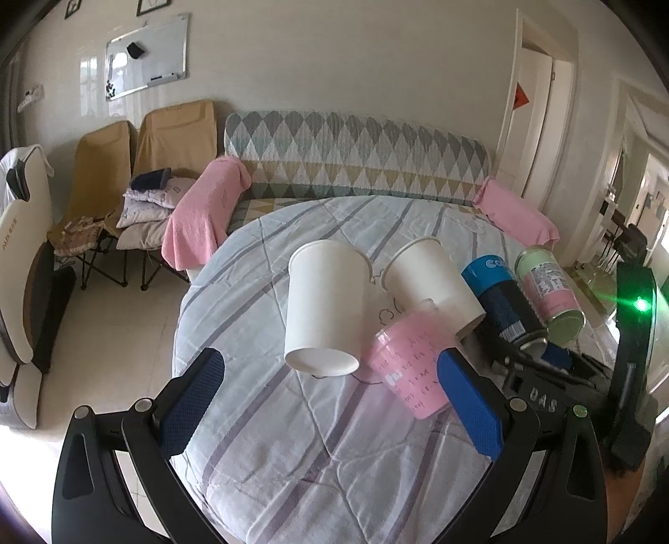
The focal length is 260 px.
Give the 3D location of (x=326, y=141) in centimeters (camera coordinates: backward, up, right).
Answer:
(-114.3, 65.4, -0.9)

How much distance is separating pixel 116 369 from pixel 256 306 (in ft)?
3.713

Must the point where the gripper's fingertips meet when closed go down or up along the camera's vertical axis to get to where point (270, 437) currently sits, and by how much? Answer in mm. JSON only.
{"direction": "down", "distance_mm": 72}

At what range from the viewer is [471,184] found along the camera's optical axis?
133.5 cm

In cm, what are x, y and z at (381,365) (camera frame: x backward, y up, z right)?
(-15.7, -5.8, 3.4)

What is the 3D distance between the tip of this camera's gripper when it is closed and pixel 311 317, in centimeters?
3.6

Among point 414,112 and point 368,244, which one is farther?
point 414,112

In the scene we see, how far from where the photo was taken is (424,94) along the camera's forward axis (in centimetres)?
116.8

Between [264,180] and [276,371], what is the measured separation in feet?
3.780

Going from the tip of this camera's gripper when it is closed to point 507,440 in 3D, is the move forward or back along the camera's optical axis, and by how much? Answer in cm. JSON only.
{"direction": "back", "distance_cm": 8.3}

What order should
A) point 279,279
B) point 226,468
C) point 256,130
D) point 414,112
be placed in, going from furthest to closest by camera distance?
point 414,112 > point 256,130 > point 279,279 > point 226,468

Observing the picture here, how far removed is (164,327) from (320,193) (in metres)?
1.000

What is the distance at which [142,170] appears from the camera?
1.064 m

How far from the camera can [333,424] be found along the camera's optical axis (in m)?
0.155

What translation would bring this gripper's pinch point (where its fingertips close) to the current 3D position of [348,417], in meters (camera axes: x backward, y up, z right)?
(-0.029, -0.064, 0.014)

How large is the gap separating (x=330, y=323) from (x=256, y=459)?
0.104 meters

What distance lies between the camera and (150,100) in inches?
36.57

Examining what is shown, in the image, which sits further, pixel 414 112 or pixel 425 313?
pixel 414 112

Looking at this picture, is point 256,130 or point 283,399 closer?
point 283,399

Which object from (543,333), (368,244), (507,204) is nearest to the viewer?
(543,333)

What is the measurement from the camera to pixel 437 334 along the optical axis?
15.5 cm

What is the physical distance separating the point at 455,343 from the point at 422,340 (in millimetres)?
31

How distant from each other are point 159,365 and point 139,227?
2.012ft

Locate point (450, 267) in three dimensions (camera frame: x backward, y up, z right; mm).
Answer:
(-210, 7, 108)

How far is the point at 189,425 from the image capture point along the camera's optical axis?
7.0 centimetres

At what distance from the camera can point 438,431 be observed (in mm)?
151

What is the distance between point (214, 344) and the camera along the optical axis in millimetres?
196
